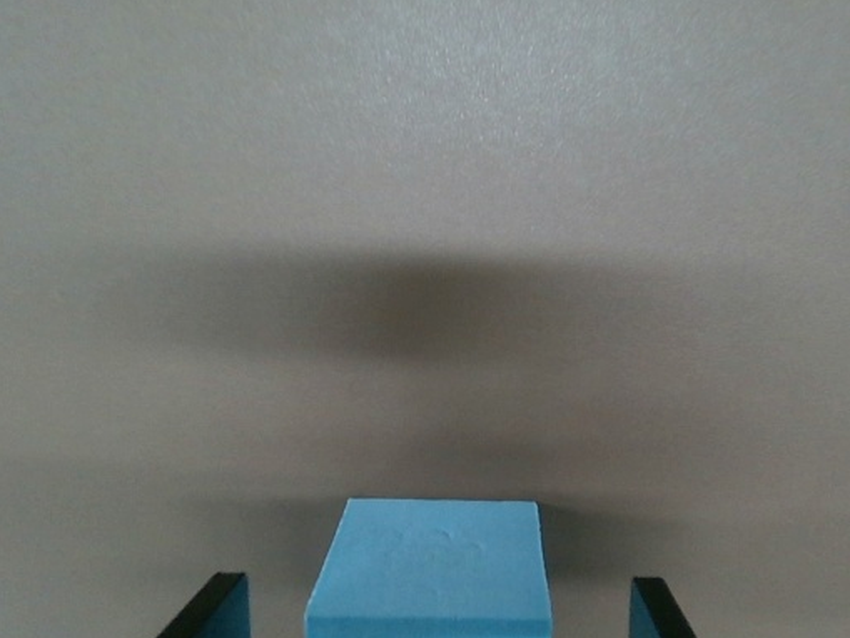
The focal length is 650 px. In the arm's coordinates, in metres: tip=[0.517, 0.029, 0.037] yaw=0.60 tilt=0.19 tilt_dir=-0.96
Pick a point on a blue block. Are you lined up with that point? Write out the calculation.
Blue block: pixel (428, 622)
Where the gripper would land: (442, 589)
Gap right in the picture ≈ -0.002 m
Gap up in the picture ≈ 0.004 m
Picture right, in the arm's axes = (cos(yaw), sin(yaw)) = (cos(0.60), sin(0.60)) = (0.825, 0.565)
Picture up, in the arm's axes = (-sin(yaw), cos(yaw)) = (-0.565, 0.825)
Move = gap right * picture right + gap up * picture up = -0.002 * (0.825, 0.565) + 0.004 * (-0.565, 0.825) = (-0.004, 0.002) m
Target = tip + move = (0.517, 0.029) + (-0.004, 0.002) = (0.513, 0.031) m
Distance to move = sqrt((-0.004)^2 + 0.002^2) = 0.004 m
Lined up (within 0.02 m)? 0.004 < 0.02, so yes
